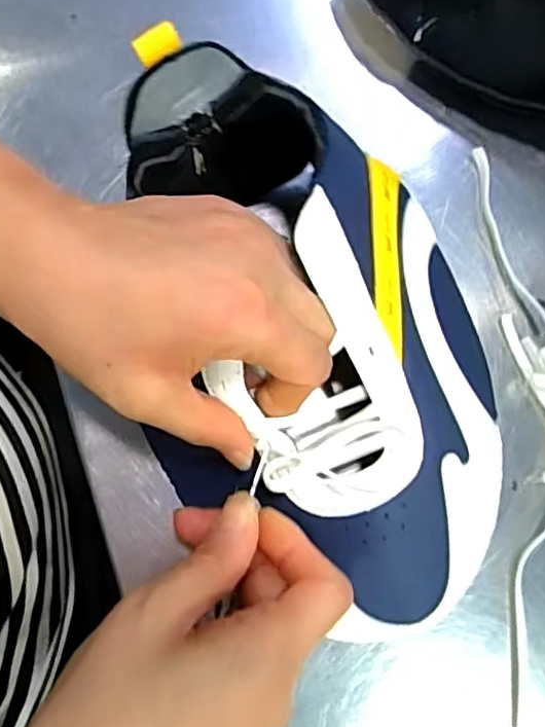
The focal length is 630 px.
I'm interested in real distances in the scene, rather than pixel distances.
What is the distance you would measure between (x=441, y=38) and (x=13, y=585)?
355 mm

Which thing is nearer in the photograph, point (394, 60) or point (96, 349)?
point (96, 349)

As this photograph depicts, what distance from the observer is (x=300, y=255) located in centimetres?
22.7

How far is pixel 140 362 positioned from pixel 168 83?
0.346 feet

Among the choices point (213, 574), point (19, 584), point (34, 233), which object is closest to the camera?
point (34, 233)

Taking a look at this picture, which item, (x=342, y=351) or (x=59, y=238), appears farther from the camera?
(x=342, y=351)

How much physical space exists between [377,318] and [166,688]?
14.8 cm

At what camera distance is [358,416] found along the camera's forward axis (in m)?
0.249

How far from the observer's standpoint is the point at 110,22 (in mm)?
328

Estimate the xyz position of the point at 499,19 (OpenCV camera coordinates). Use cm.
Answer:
(11.6, -17.7, 32.2)

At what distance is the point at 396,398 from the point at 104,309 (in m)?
0.119

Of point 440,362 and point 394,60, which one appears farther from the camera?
point 394,60

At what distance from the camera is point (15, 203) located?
19.9 centimetres

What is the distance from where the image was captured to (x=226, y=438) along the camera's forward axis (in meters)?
0.242

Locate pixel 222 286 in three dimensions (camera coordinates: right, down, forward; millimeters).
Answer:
(-16, -24, 198)

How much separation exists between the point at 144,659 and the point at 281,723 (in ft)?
0.167

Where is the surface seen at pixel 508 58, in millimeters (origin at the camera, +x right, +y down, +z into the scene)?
(119, -155, 318)

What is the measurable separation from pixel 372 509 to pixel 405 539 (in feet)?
0.059

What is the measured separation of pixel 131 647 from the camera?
19.1cm

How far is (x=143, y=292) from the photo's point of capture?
19.8cm

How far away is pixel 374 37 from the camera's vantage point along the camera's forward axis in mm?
336

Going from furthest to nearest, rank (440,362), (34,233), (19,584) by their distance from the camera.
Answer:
(19,584) → (440,362) → (34,233)

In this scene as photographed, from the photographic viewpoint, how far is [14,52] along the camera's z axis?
33.1cm
